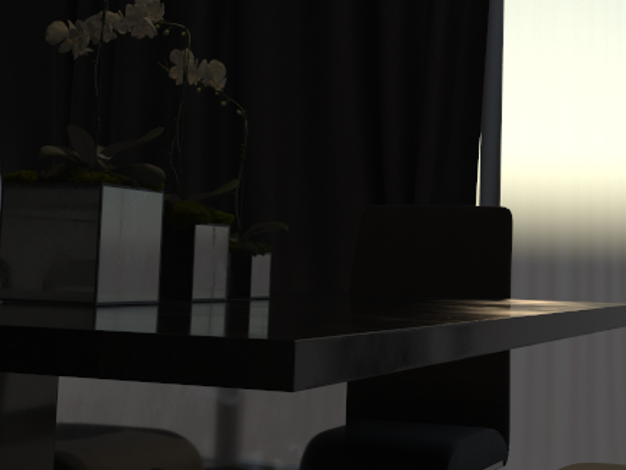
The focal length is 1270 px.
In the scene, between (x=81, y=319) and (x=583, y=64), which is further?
(x=583, y=64)

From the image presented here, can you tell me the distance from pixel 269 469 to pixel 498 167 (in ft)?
8.77

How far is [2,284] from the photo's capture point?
5.36ft

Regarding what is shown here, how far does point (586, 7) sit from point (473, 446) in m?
2.33

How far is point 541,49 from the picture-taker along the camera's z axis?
4498 mm

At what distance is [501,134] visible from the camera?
453cm

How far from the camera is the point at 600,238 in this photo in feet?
14.4

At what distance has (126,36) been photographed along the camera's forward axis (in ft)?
15.4

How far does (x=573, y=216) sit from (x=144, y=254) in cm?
300

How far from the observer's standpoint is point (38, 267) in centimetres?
161

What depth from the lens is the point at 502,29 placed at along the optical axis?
4.54 m

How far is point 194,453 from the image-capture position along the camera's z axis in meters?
1.81

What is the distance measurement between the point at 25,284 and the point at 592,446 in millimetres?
3111

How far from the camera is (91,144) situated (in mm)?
1646

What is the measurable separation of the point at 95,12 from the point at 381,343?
386 centimetres

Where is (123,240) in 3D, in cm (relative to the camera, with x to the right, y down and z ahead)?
(-24, 1, 163)

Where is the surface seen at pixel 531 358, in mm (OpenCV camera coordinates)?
(770, 433, 4488)

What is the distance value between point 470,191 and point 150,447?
282 cm

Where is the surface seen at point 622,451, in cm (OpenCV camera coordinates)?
(105, 74, 435)
